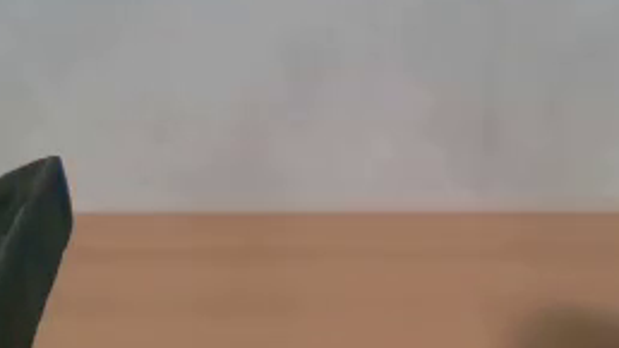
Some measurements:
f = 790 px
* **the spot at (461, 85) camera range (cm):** 98.4
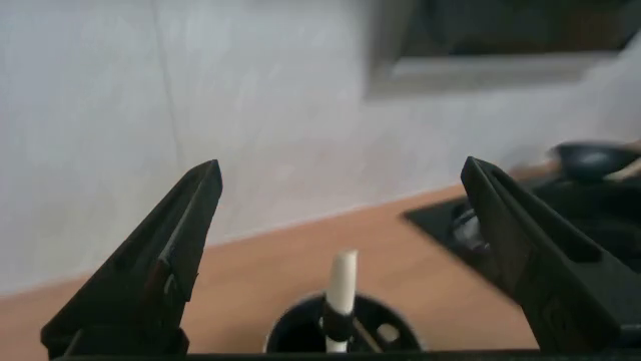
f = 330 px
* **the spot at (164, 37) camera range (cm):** 58.9
